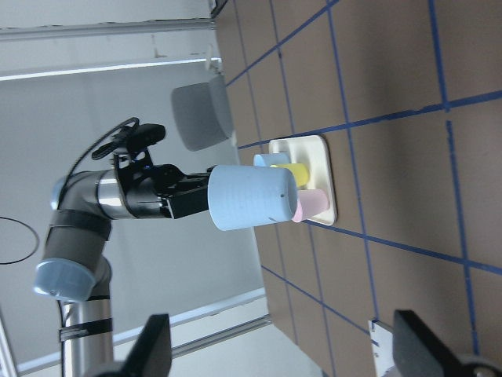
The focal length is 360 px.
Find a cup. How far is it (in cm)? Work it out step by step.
Location: (312, 200)
Endpoints: (310, 189), (310, 217)
Span in pixels = 217 - 189 = 28 px
Real span ~ 6.7 cm
Distance from the camera = focal length * real span / span in pixels = 360 * 6.7 / 28 = 86.1 cm
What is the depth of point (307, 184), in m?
0.95
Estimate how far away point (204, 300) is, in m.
2.14
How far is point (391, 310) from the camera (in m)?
0.75
